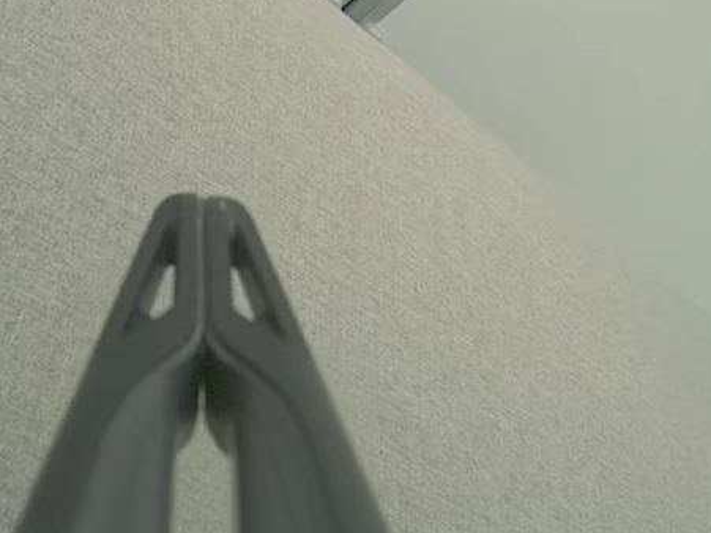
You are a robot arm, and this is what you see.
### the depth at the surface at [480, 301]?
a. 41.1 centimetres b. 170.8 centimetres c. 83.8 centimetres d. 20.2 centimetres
a

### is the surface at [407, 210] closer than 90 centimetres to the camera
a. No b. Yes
b

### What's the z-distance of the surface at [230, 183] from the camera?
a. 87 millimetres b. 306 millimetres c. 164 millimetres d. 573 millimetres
b

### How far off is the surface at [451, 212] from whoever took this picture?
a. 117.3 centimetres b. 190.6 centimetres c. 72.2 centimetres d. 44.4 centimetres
d

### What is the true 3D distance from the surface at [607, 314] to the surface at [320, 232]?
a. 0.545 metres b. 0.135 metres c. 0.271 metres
c

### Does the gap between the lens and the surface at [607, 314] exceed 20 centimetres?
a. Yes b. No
a

